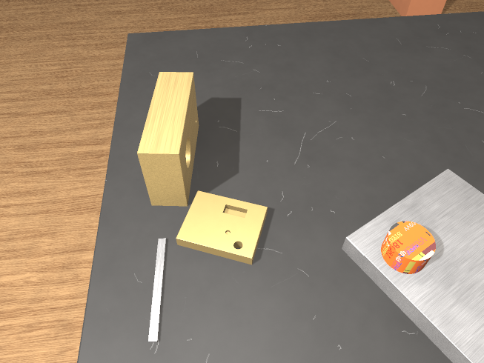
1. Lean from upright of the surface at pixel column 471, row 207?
90°
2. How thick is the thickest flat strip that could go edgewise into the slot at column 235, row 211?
1.3 centimetres
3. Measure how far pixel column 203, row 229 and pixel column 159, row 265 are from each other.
6.4 centimetres
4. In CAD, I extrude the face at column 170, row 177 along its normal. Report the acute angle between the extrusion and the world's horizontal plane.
0°
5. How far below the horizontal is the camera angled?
51°
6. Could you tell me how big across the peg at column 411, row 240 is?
4.7 centimetres
